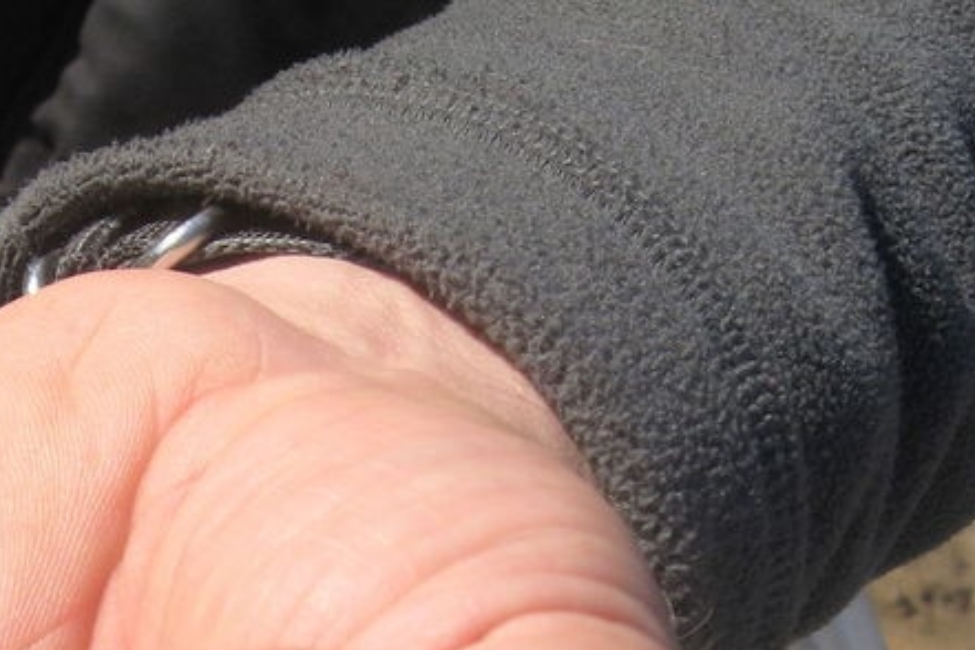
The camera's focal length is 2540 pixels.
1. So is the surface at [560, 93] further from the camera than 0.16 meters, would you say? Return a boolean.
true
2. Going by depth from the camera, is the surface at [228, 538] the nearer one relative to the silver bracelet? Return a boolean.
true
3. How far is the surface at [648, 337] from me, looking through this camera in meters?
0.308 meters
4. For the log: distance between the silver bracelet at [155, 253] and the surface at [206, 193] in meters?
0.014 meters
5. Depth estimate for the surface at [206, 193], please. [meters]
0.337 meters
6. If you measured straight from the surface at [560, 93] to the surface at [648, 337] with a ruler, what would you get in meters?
0.041 meters
